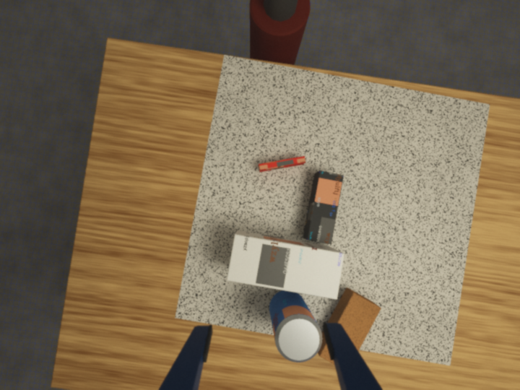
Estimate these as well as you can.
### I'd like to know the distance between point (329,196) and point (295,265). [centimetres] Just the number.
11.4

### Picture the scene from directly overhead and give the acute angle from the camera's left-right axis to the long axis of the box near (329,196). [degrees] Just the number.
79

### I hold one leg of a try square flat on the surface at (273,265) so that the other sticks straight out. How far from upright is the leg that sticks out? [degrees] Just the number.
0

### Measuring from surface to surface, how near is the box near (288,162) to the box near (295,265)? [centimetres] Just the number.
9.0

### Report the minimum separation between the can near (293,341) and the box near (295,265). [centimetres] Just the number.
1.5

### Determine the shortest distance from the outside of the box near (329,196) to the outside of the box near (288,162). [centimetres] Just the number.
2.1

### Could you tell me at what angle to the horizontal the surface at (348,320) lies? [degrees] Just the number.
0

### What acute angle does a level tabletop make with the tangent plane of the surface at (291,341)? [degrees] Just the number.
0

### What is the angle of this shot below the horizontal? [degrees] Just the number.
87

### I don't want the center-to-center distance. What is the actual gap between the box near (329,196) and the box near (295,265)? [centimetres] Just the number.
0.5

